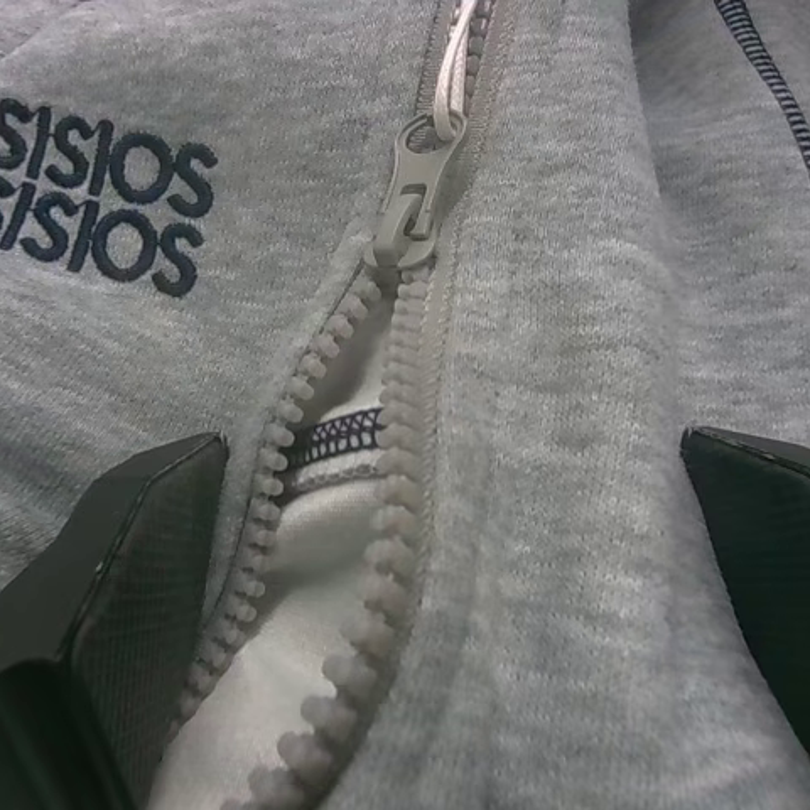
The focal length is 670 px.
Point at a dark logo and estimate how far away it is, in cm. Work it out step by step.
Position in the image: (80, 164)
Edges: (69, 270), (106, 120)
Size in the image = √((106 − 69)² + (270 − 120)²) = 154 px
Physical size ≈ 2.7 cm
Distance from the camera = focal length × physical size / size in the image = 670 × 2.7 / 154 = 11.7 cm
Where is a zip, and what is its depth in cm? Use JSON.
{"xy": [432, 161], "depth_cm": 10.7}
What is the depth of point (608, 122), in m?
0.108
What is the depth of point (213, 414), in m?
0.100
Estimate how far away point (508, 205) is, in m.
0.102
